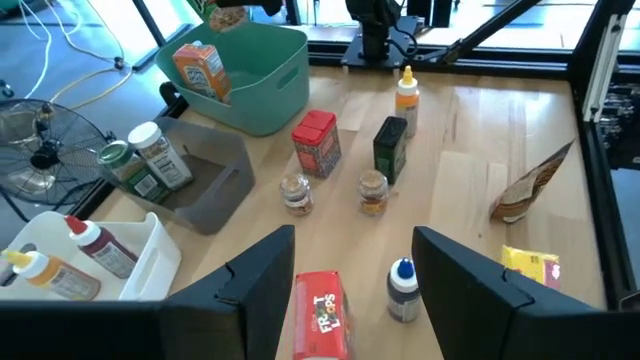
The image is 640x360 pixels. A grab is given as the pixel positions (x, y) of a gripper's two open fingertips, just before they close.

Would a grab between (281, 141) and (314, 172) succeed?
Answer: No

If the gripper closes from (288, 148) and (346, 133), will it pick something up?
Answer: Yes

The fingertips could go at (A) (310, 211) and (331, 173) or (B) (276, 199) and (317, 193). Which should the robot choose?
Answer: B

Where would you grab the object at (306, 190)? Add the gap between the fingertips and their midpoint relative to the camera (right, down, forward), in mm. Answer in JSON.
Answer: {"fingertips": [[276, 204], [317, 189]], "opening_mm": 61, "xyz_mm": [-36, 19, 456]}

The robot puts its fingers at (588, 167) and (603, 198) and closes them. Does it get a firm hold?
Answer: No

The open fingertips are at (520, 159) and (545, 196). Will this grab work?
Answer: Yes

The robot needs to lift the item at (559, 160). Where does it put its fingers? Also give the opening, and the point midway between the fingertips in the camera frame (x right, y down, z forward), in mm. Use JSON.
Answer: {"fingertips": [[533, 162], [549, 184]], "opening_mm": 31, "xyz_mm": [231, -11, 340]}

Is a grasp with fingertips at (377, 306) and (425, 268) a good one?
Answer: Yes

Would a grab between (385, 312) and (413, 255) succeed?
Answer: Yes

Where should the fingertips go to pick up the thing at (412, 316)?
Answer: [[383, 299], [418, 273]]

